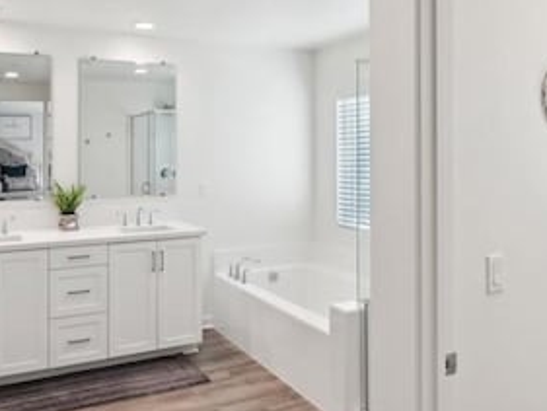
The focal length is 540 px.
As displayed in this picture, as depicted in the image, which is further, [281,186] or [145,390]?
[281,186]

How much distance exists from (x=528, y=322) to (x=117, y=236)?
2648 mm

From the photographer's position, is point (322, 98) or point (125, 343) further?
point (322, 98)

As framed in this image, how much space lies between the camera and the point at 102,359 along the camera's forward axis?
3688 millimetres

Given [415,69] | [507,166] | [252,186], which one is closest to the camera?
[415,69]

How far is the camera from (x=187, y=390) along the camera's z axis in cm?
348

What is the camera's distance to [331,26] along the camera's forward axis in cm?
406

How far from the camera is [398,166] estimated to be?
154 centimetres

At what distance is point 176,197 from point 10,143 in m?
1.36

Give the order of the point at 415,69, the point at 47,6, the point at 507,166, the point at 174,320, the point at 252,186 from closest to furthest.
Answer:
1. the point at 415,69
2. the point at 507,166
3. the point at 47,6
4. the point at 174,320
5. the point at 252,186

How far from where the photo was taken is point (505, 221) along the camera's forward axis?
5.71 feet

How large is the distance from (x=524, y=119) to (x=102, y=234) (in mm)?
2866

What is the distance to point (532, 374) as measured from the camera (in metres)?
1.86

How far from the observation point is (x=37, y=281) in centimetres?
344

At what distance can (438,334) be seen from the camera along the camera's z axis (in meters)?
1.53

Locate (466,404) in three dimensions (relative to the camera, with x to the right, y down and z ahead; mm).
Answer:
(548, 566, 1685)

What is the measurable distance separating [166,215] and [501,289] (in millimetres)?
3159

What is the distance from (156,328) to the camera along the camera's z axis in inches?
152

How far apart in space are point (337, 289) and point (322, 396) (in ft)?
5.03

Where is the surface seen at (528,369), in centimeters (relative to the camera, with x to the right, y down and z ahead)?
(79, 51, 184)

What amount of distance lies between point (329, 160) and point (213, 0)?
6.80 ft

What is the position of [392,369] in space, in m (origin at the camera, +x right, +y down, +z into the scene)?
(0.33, 0.46, 1.64)
